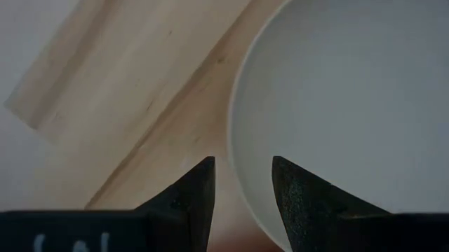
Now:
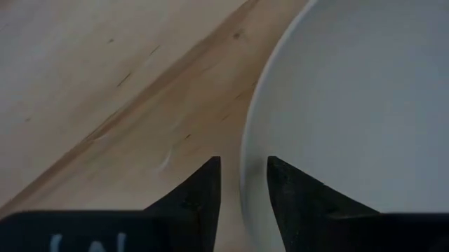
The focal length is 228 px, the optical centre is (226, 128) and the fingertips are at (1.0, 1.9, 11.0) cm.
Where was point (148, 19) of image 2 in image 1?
[157, 62]
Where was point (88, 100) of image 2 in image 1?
[129, 123]
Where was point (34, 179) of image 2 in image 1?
[103, 183]
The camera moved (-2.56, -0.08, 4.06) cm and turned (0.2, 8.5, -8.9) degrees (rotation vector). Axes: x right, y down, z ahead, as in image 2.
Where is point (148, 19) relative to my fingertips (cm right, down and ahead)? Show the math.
Match in image 1: (157, 62)
Lens distortion: small
Corrected for the turn = (157, 62) rotated by (-0.2, -8.5, 8.9) degrees = (130, 46)
Disparity in y = 46 − 19 = 27 px
Pixels from centre = 46 − 128 = -82 px
Depth = (focal length × move down − pixels from centre × move ahead) ÷ disparity = (228 × (-0.08) − (-82) × 4.06) ÷ 27 = (-18.24 − (-332.92)) ÷ 27 = 314.68 ÷ 27 = 11.7 cm
Right of the camera = (x − centre x) × depth ÷ focal length = (148 − 226) × 11.7 ÷ 228 = -4.0 cm
Down from the camera = (y − centre y) × depth ÷ focal length = (19 − 128) × 11.7 ÷ 228 = -5.6 cm
Offset = (right, down, depth) − fingertips = (-4.0, -5.6, 11.7) − (1.0, 1.9, 11.0) = (-5.0, -7.5, 0.7) cm
Between the fingers? no
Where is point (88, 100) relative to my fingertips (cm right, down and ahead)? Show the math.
Match in image 1: (129, 123)
Lens distortion: small
Corrected for the turn = (129, 123) rotated by (-0.2, -8.5, 8.9) degrees = (88, 105)
Disparity in y = 105 − 100 = 5 px, too small to triangulate
Depth by eye ≈ 11.3 cm
Right of the camera = (x − centre x) × depth ÷ focal length = (88 − 226) × 11.3 ÷ 228 = -6.8 cm
Down from the camera = (y − centre y) × depth ÷ focal length = (100 − 128) × 11.3 ÷ 228 = -1.4 cm
Offset = (right, down, depth) − fingertips = (-6.8, -1.4, 11.3) − (1.0, 1.9, 11.0) = (-7.8, -3.3, 0.3) cm
Between the fingers? no
